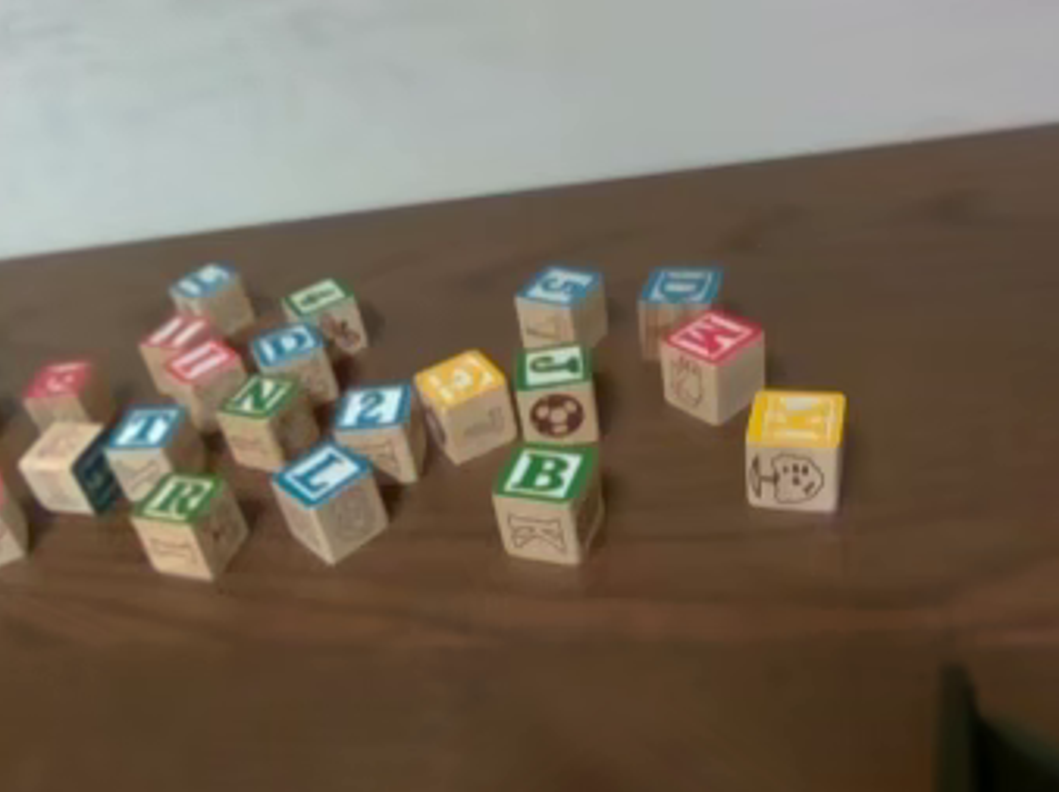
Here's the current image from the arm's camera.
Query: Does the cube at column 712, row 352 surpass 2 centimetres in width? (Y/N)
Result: Y
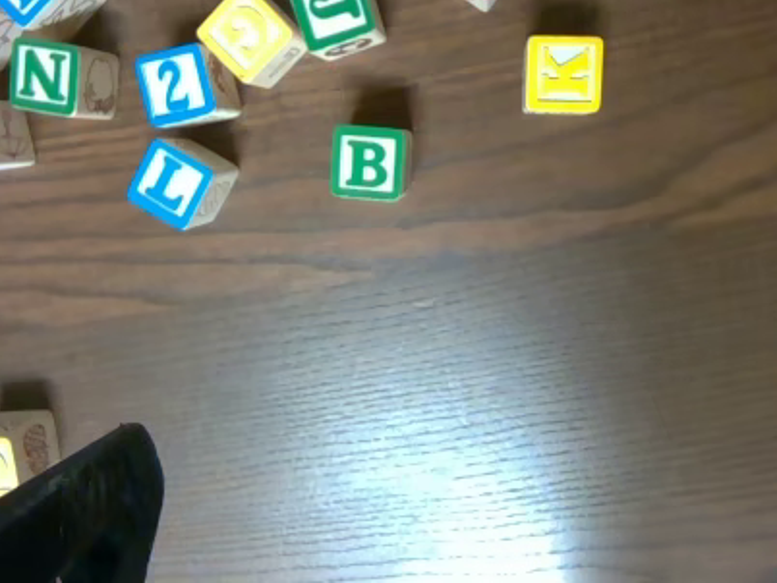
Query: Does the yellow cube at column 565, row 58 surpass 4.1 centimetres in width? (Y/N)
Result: N
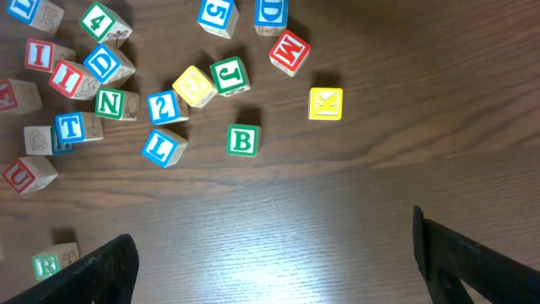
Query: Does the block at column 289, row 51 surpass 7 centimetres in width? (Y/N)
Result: N
